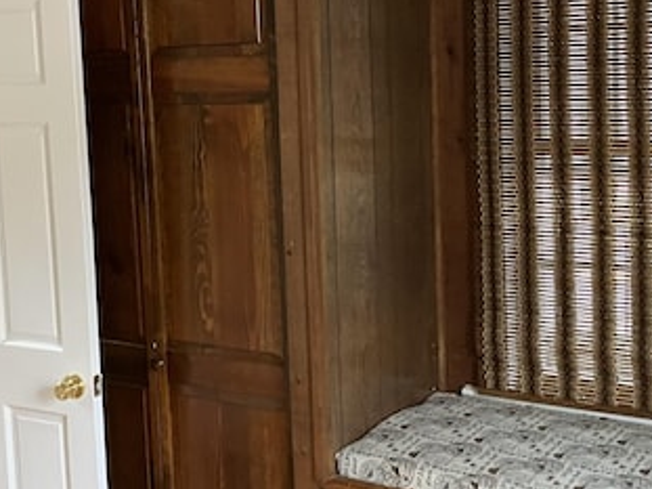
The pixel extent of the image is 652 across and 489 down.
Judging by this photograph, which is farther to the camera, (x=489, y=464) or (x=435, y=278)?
(x=435, y=278)

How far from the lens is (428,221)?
3138 millimetres

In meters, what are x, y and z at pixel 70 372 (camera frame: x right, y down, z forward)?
(-0.67, 0.33, 2.87)

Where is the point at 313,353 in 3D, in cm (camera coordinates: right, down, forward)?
(-3, 27, 274)

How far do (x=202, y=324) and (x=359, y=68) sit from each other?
799 millimetres

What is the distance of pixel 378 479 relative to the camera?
2.73 metres

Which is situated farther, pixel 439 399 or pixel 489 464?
pixel 439 399

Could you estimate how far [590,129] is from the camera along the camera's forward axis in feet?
9.50

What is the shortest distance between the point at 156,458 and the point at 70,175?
33.8 inches

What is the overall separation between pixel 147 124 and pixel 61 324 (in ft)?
1.89

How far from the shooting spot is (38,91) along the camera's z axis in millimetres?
2786

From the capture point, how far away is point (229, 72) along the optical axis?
109 inches

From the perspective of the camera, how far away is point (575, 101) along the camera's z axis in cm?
290

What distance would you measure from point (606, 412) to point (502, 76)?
0.94 meters

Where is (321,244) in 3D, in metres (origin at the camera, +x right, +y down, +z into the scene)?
(-0.01, 0.00, 2.69)

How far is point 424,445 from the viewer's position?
279cm

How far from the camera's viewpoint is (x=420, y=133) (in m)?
3.06

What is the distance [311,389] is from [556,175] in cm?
87

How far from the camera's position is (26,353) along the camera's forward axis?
9.64ft

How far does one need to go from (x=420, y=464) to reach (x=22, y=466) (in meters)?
1.11
